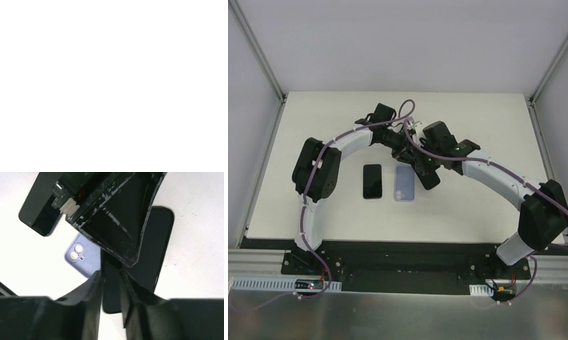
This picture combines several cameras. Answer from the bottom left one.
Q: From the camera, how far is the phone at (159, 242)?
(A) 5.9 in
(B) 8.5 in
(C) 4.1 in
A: (A) 5.9 in
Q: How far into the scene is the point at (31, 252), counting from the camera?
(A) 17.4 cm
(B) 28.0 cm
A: (B) 28.0 cm
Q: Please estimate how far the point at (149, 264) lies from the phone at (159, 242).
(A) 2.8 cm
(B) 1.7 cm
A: (A) 2.8 cm
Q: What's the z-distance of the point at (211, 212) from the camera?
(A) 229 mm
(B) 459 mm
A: (A) 229 mm
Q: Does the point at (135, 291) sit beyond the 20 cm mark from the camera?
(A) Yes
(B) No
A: (B) No
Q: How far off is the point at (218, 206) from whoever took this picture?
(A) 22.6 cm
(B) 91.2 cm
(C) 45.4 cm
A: (A) 22.6 cm
